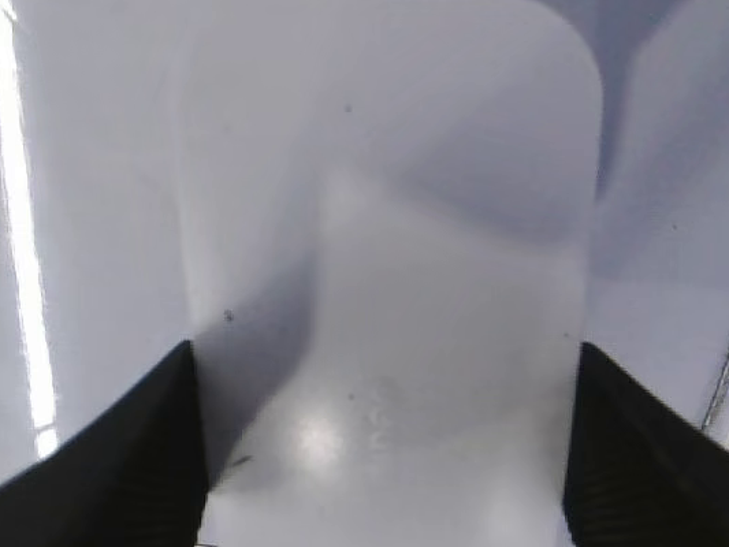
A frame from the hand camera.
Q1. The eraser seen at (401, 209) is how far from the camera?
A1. 10.1 centimeters

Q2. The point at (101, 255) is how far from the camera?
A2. 22.5 centimeters

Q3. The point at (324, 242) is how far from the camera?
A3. 10.3 centimeters

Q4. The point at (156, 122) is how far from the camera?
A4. 20.2 centimeters

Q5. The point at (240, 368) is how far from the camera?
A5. 11.0 centimeters

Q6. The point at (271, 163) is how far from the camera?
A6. 9.9 centimeters

